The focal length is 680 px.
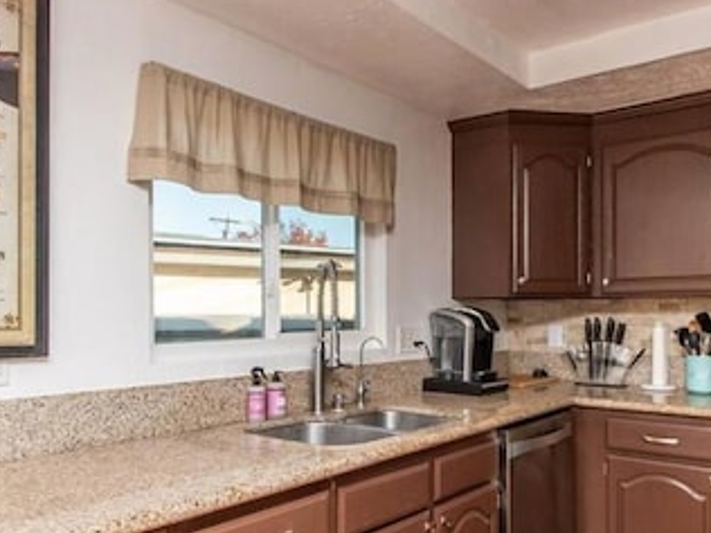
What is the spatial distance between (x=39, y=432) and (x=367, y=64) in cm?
176

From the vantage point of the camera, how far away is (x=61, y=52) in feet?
6.36

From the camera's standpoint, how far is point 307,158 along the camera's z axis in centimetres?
261

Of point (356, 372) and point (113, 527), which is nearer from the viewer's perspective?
point (113, 527)

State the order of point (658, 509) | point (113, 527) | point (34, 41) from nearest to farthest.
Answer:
point (113, 527)
point (34, 41)
point (658, 509)

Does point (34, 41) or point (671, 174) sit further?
point (671, 174)

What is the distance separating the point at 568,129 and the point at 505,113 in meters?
0.32

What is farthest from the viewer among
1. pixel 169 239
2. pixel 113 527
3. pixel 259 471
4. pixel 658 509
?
pixel 658 509

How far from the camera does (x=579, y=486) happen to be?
2.86 meters

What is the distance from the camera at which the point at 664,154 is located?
122 inches

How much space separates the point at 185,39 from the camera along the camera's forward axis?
7.36 feet

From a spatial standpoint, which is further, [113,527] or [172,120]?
[172,120]

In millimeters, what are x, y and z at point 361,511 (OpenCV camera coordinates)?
(18, 665, 1798)

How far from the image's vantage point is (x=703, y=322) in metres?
3.05

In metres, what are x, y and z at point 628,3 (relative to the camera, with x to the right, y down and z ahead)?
(1.00, -0.96, 2.50)

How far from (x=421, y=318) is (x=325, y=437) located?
1.01 metres

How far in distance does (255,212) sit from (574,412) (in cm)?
160

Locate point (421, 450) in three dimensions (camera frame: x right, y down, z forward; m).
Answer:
(0.21, 0.56, 2.03)

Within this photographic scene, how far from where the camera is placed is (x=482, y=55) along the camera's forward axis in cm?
264

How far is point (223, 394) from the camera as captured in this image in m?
2.24

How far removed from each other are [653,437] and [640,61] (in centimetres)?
150

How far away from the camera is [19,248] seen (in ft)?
5.87

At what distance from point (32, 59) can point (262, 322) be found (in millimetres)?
1144
